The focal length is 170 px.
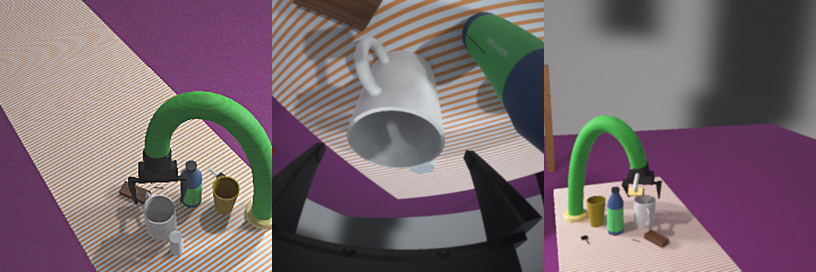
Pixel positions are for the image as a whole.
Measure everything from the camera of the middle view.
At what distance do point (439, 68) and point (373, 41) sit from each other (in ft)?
0.306

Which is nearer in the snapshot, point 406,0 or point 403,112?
point 406,0

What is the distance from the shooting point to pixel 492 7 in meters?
0.124

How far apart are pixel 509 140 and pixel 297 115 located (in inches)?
16.12

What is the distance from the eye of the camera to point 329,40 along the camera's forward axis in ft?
0.518

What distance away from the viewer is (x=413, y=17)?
142mm

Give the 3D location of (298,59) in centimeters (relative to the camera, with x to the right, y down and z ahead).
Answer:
(-14.3, -10.5, 17.2)

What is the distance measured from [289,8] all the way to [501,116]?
33.6 cm

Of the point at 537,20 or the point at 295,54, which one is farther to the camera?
the point at 295,54

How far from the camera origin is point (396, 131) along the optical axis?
0.200 meters

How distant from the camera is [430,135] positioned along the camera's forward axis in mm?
172

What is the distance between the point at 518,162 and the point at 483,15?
0.359 metres

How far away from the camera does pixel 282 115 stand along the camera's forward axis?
1.436 meters

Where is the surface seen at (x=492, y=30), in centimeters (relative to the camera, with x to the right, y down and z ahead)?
(6.8, -8.1, 10.0)

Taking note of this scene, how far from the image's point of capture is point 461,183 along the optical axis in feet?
1.439

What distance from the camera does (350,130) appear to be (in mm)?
127
